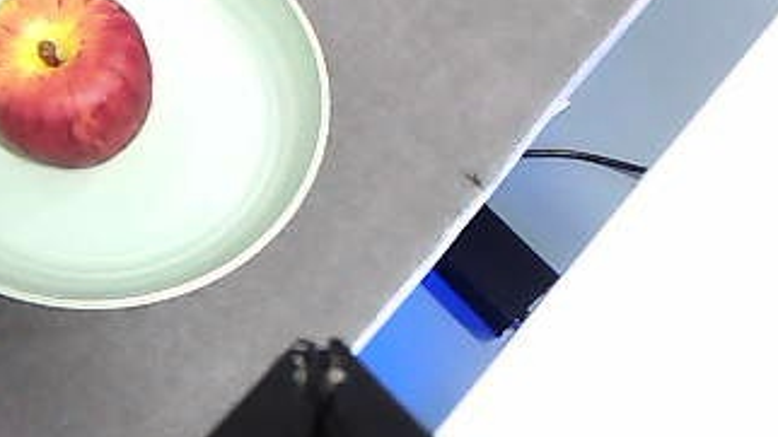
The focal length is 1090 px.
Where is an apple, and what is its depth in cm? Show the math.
Pixel: (61, 63)
Opposite edges: (3, 133), (124, 12)
Apparent span = sqrt((124 - 3)^2 + (133 - 12)^2) = 171 px
Physical span ≈ 6.8 cm
Depth = focal length * physical span / apparent span = 1090 * 6.8 / 171 = 43.3 cm
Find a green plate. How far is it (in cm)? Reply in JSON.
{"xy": [141, 228], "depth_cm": 46.4}
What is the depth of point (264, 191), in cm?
47.5
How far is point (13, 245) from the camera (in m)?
0.453
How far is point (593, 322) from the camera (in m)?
0.482
